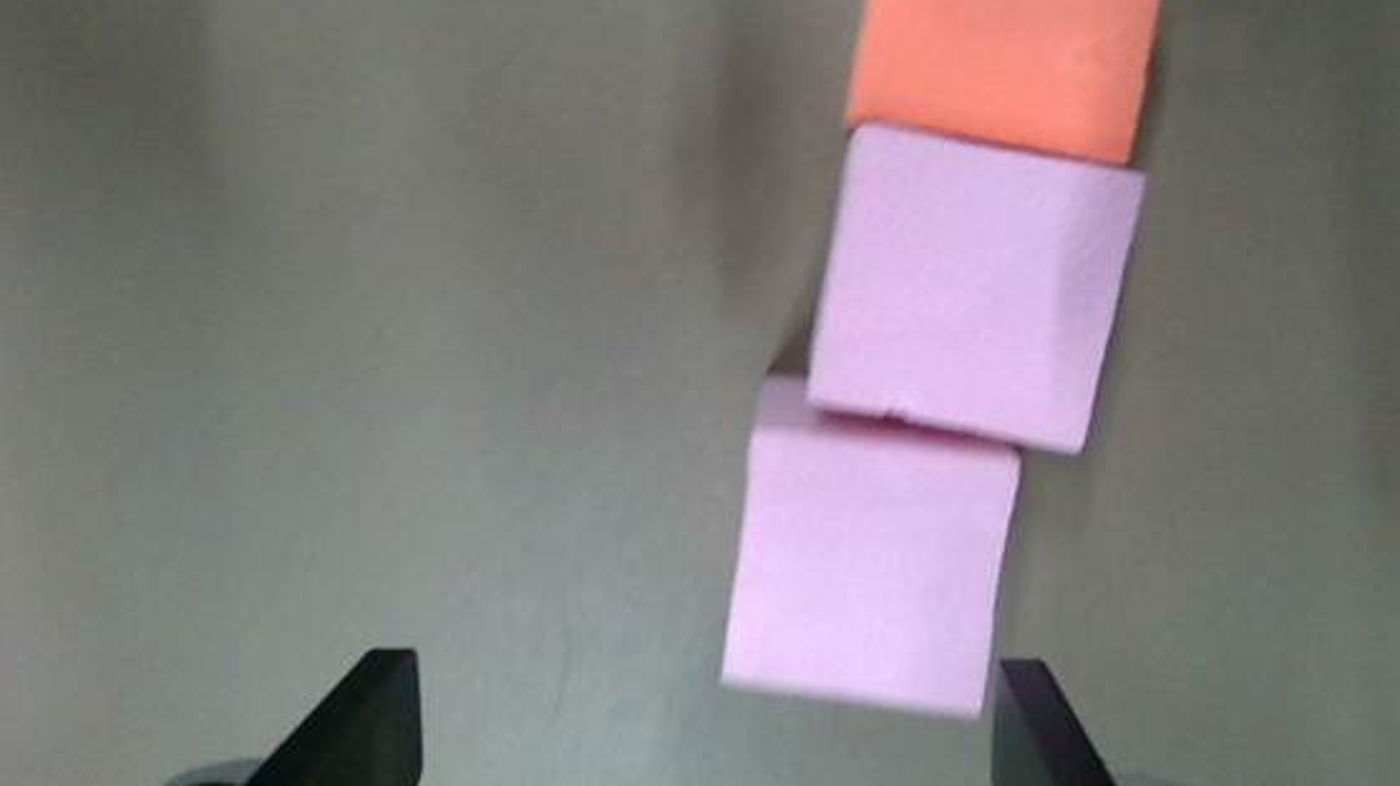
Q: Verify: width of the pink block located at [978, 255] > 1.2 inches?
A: yes
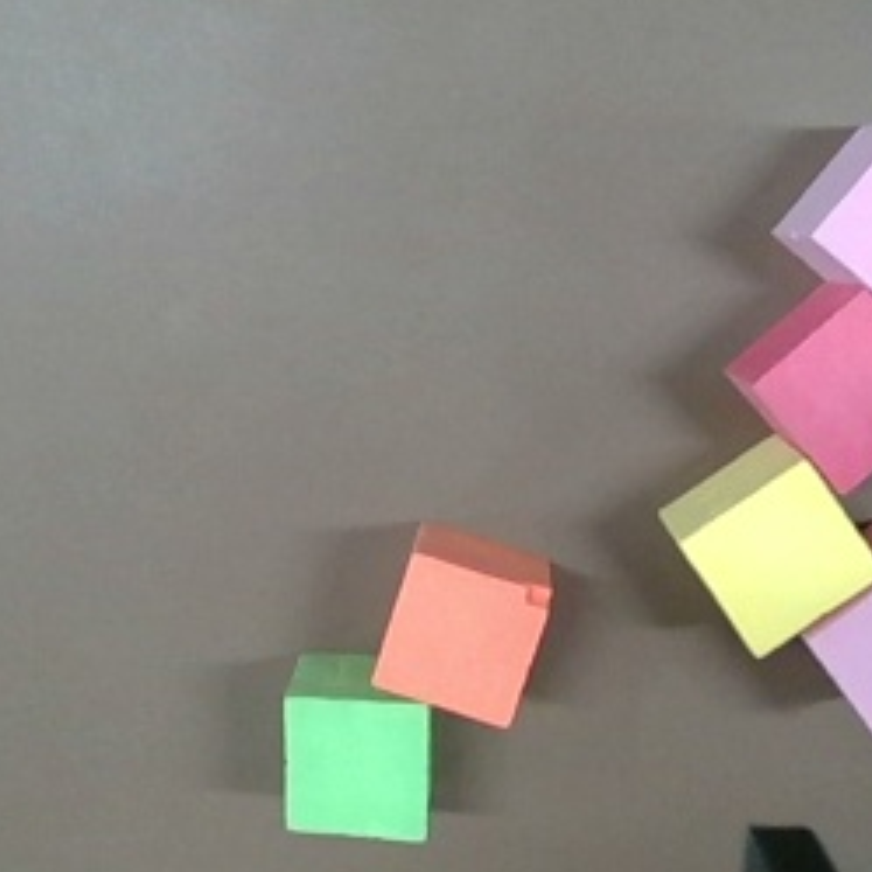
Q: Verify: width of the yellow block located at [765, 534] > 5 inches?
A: no
